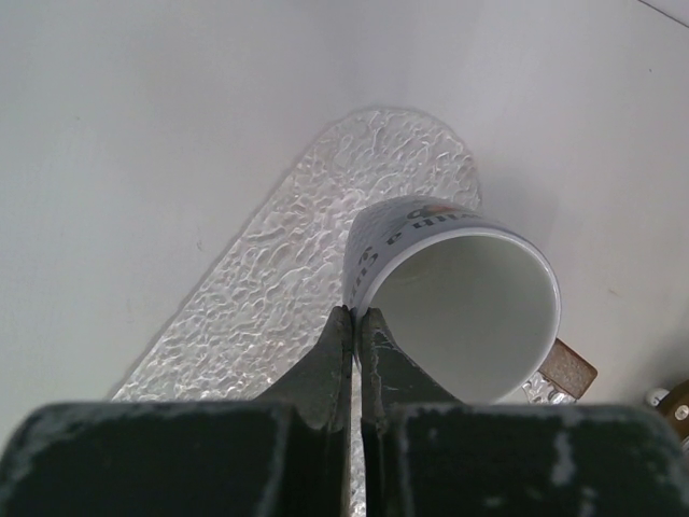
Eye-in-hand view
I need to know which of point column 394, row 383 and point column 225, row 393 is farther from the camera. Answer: Point column 225, row 393
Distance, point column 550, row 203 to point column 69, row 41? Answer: ~27.8 centimeters
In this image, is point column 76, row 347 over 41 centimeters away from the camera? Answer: No
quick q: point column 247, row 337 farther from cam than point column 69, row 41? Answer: Yes
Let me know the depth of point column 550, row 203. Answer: ~29.0 centimeters
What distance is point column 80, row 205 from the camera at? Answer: ~23.6 centimeters
